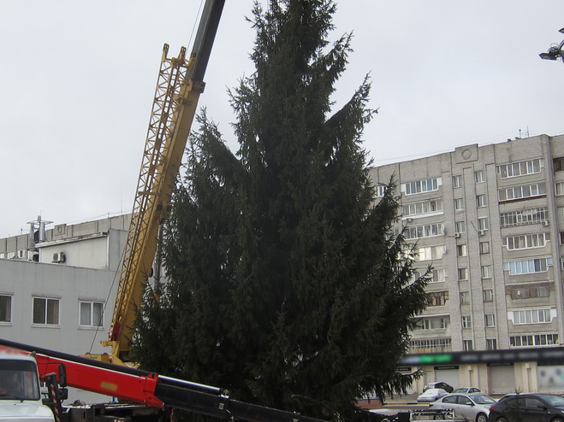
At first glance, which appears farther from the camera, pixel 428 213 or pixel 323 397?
pixel 428 213

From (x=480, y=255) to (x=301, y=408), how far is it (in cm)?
6131

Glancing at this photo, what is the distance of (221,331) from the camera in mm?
17267

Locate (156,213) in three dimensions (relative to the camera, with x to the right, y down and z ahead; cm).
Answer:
(-396, 9, 2556)

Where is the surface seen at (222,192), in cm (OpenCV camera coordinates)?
(-132, -40, 1785)

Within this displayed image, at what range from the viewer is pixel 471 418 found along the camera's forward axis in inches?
1328

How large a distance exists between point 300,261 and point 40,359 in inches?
232

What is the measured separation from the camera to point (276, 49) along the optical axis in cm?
1881

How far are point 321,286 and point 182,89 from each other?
36.2ft

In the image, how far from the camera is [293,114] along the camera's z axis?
17.8 metres

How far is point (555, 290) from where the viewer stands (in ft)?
231

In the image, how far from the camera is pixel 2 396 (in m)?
11.4

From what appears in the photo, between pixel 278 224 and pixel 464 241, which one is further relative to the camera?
pixel 464 241

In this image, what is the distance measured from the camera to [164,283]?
60.9 ft

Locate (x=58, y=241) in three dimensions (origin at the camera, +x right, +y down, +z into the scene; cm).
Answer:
(-1347, 183, 4877)

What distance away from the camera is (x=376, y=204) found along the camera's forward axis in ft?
61.4

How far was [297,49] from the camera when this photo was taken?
18.9 metres

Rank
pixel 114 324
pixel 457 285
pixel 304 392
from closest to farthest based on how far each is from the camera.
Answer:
pixel 304 392 → pixel 114 324 → pixel 457 285

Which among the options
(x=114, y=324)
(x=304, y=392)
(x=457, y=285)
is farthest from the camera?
(x=457, y=285)

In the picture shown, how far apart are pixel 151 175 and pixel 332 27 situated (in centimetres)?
923

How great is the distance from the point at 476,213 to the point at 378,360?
2366 inches

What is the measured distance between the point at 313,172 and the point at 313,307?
2871mm

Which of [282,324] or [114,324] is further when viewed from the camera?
[114,324]
